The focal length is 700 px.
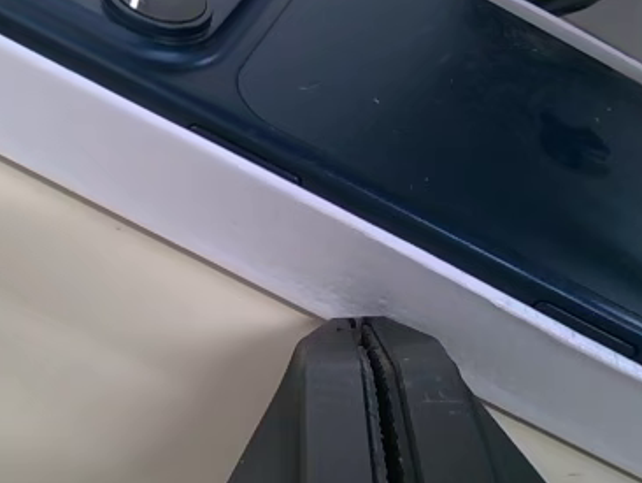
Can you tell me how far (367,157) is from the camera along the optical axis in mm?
99

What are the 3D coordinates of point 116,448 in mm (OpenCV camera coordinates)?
(-26, 27, 87)

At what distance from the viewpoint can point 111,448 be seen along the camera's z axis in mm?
87

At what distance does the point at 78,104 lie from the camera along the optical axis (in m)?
0.092

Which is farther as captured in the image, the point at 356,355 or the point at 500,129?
the point at 500,129

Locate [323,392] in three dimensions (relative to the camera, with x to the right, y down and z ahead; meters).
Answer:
(0.000, 0.015, 0.070)

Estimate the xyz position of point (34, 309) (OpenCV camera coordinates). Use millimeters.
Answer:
(-40, 10, 95)

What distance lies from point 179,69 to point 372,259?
3.7cm

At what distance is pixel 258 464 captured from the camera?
65 mm

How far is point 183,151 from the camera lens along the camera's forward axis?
3.60 inches

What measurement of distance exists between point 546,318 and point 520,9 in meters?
0.086

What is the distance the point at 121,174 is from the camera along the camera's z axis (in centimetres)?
9.7

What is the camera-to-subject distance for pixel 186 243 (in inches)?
3.98

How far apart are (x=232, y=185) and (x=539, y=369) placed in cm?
4.9

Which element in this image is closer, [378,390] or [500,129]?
[378,390]

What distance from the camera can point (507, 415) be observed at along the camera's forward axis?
0.108 metres

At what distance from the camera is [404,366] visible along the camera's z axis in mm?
74
